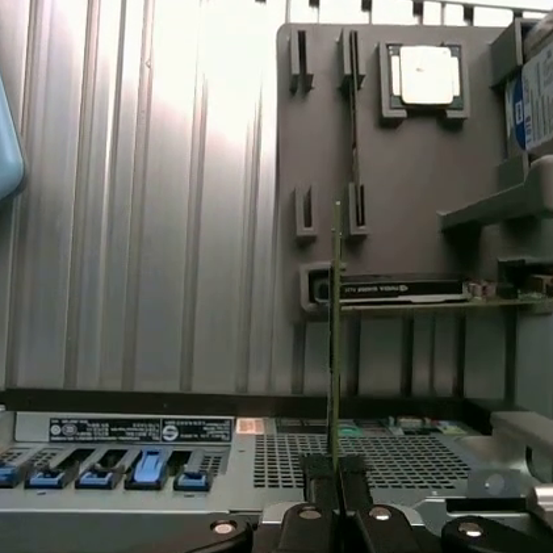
The square silver processor measures 5 cm across.
